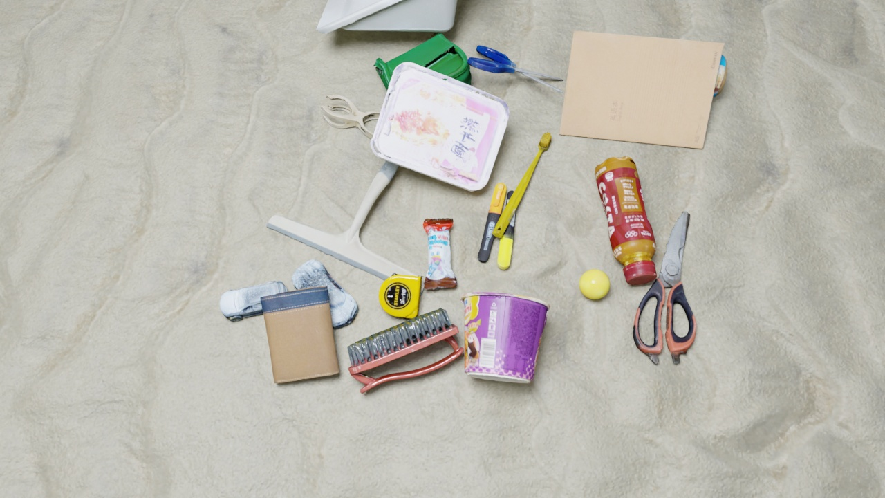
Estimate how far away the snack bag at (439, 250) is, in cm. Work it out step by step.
Edge pixels: (439, 218), (440, 289)
True span across the line of sight ≈ 9.7 cm
Span in the image = √((440 - 439)² + (289 - 218)²) = 71 px
Focal length ≈ 630 px
Distance = focal length × true span / span in the image = 630 × 9.7 / 71 = 86.1 cm
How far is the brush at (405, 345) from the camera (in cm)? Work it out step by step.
Edge pixels: (349, 373), (458, 330)
True span across the line of sight ≈ 14.8 cm
Span in the image = √((458 - 349)² + (373 - 330)²) = 117 px
Distance = focal length × true span / span in the image = 630 × 14.8 / 117 = 79.7 cm
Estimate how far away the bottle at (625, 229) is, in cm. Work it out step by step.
Edge pixels: (611, 157), (643, 284)
True span across the line of sight ≈ 17.8 cm
Span in the image = √((643 - 611)² + (284 - 157)²) = 131 px
Distance = focal length × true span / span in the image = 630 × 17.8 / 131 = 85.6 cm
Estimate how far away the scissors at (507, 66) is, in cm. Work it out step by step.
Edge pixels: (467, 62), (562, 90)
True span across the line of sight ≈ 14.9 cm
Span in the image = √((562 - 467)² + (90 - 62)²) = 99 px
Distance = focal length × true span / span in the image = 630 × 14.9 / 99 = 94.8 cm
